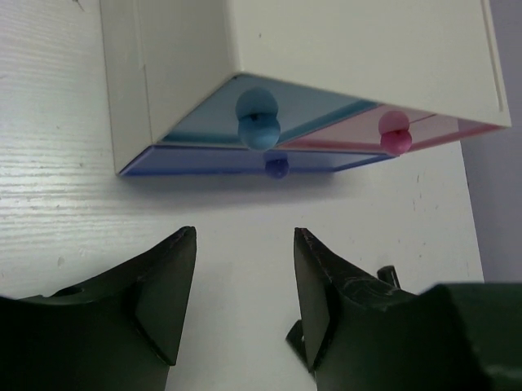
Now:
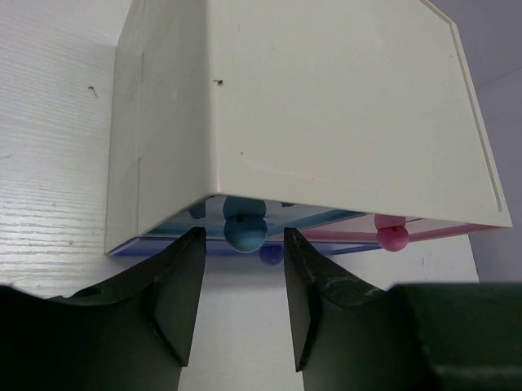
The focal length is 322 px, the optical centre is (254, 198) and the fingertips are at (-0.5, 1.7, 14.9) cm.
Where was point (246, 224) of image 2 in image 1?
[260, 122]
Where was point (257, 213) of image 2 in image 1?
[270, 111]
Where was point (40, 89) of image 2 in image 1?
[21, 1]
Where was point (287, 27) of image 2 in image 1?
out of view
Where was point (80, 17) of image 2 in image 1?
out of view
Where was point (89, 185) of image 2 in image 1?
[90, 106]
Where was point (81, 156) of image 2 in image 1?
[78, 76]
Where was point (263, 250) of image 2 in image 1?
[268, 165]
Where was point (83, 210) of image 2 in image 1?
[88, 132]
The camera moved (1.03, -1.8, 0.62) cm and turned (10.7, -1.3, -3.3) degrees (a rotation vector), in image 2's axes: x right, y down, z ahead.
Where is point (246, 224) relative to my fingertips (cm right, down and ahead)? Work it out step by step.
Match in image 1: (260, 122)
Lens distortion: small
Corrected for the turn = (260, 122) rotated by (-10.7, 1.3, 3.3) degrees = (270, 184)
Disparity in y = 184 - 224 = -40 px
Pixels from centre = 184 - 198 = -14 px
Depth = (focal length * move down - pixels from centre * move ahead) / disparity = (322 * (-1.8) - (-14) * 0.62) / (-40) = (-579.6 - (-8.68)) / (-40) = -570.92 / (-40) = 14.3 cm
Right of the camera = (x - centre x) * depth / focal length = (246 - 254) * 14.3 / 322 = -0.4 cm
Down from the camera = (y - centre y) * depth / focal length = (224 - 198) * 14.3 / 322 = 1.2 cm
Offset = (right, down, depth) - fingertips = (-0.4, 1.2, 14.3) - (-0.5, 1.7, 14.9) = (0.1, -0.5, -0.6) cm
Is that point where the fingertips would close? yes
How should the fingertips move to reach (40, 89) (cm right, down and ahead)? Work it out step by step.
Match in image 1: (21, 1)
Lens distortion: small
Corrected for the turn = (21, 1) rotated by (-10.7, 1.3, 3.3) degrees = (61, 67)
Disparity in y = 67 - 89 = -22 px
Pixels from centre = 67 - 198 = -131 px
Depth = (focal length * move down - pixels from centre * move ahead) / disparity = (322 * (-1.8) - (-131) * 0.62) / (-22) = (-579.6 - (-81.22)) / (-22) = -498.38 / (-22) = 22.7 cm
Right of the camera: about -15.4 cm
Down from the camera: about -7.9 cm
Offset = (right, down, depth) - fingertips = (-15.4, -7.9, 22.7) - (-0.5, 1.7, 14.9) = (-14.9, -9.6, 7.8) cm
Is that point where the fingertips would close? no
